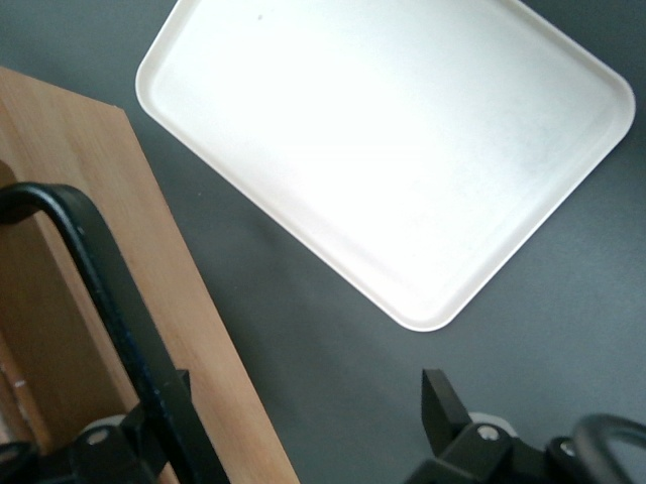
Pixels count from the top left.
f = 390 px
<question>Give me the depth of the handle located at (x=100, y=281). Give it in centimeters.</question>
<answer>10.3</answer>
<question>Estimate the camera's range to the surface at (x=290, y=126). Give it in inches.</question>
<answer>14.1</answer>
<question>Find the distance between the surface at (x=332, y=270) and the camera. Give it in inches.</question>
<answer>14.7</answer>
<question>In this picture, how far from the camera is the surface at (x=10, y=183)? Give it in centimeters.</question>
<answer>14.7</answer>
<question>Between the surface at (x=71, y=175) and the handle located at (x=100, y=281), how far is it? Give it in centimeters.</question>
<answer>9.8</answer>
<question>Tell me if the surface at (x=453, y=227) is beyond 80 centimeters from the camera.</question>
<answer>no</answer>
